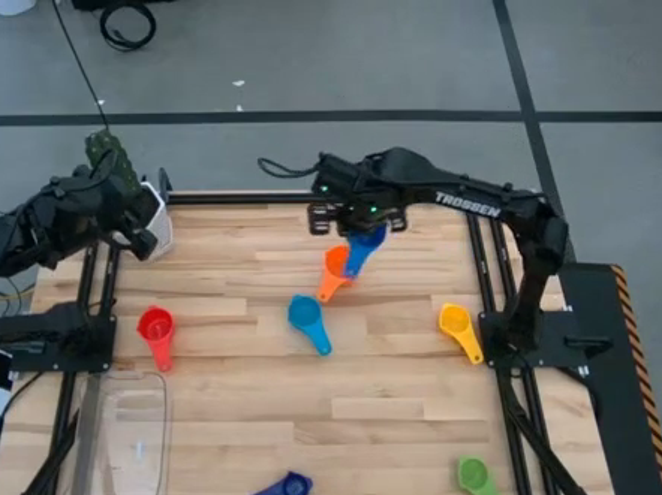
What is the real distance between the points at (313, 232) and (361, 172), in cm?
15.1
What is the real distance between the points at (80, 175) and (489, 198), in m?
0.627
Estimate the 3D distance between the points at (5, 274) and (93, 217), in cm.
14.6
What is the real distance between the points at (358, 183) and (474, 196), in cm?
16.6
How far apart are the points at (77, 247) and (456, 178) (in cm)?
56.7
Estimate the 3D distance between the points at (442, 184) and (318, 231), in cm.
23.6
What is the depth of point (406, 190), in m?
0.683
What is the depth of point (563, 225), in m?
0.711
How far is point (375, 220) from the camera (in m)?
0.806
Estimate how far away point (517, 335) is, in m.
0.918
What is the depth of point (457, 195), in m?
0.673
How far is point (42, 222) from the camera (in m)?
0.657
